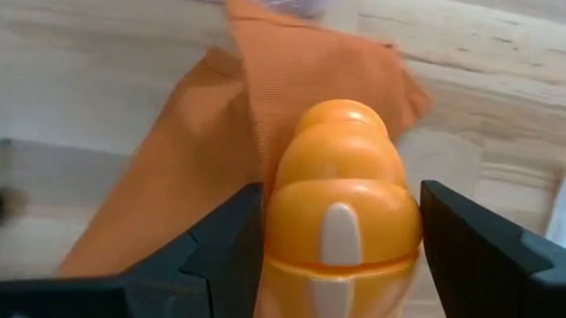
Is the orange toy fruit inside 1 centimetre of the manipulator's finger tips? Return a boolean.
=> false
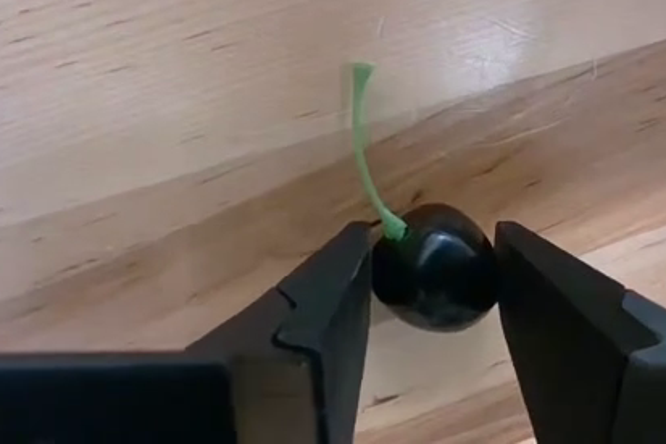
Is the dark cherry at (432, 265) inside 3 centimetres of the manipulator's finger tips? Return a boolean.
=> true
